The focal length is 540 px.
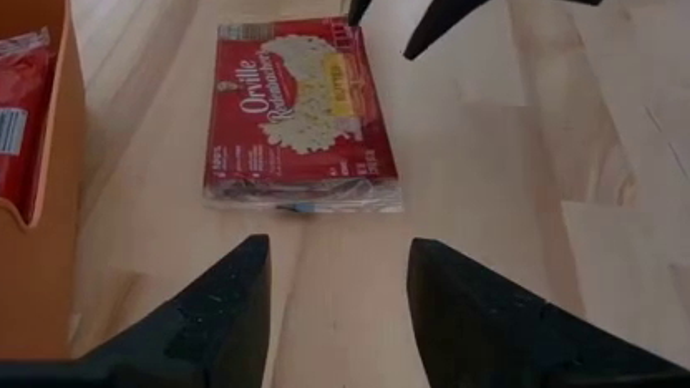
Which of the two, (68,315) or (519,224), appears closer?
(68,315)

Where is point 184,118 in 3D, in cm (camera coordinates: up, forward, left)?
(4.9, 34.0, 10.4)

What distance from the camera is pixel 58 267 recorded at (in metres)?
0.231

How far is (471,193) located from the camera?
0.315 metres

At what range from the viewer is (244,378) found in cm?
7.7

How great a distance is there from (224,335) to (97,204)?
25.6cm

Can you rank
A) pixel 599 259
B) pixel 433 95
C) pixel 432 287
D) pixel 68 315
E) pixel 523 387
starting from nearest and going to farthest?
pixel 523 387 < pixel 432 287 < pixel 68 315 < pixel 599 259 < pixel 433 95

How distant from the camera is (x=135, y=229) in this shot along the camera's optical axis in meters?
0.280

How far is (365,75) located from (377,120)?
42 mm

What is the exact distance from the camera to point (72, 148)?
26.9cm

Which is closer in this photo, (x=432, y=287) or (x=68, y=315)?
(x=432, y=287)

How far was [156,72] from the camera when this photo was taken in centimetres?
37.0

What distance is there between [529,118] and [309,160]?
15.5 centimetres

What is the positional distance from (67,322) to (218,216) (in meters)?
0.091

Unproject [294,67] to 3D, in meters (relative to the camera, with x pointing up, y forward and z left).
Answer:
(0.085, 0.357, 0.034)

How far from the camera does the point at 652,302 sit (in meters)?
0.278

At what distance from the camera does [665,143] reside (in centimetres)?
35.4

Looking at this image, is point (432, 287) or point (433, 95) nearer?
point (432, 287)

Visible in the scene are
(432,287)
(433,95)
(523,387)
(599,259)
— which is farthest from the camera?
(433,95)

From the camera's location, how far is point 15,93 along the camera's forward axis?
0.844 feet

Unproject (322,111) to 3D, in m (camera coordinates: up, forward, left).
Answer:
(0.051, 0.332, 0.014)

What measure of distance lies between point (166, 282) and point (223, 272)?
192 millimetres

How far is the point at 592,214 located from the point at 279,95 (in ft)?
0.643
